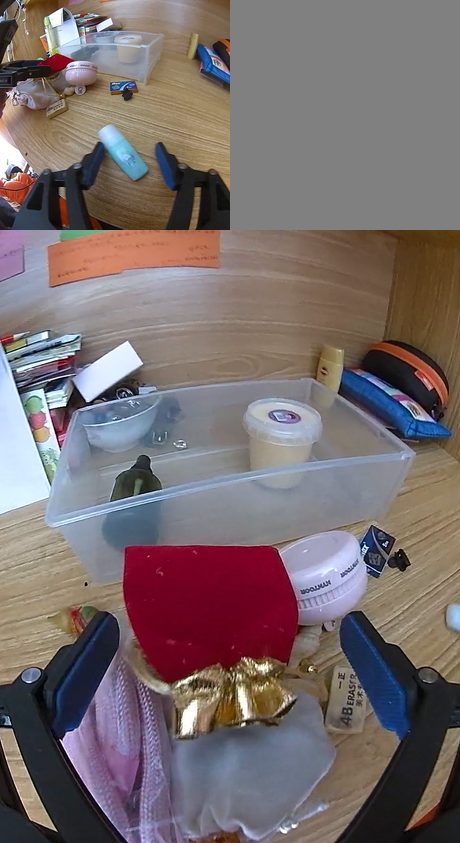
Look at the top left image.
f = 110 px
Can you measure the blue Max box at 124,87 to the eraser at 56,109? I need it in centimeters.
Around 12.2 centimetres, point to point.

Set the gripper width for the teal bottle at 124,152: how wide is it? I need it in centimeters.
2.4 centimetres or so.

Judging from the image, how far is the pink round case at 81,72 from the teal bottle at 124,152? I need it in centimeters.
Approximately 13.7 centimetres.

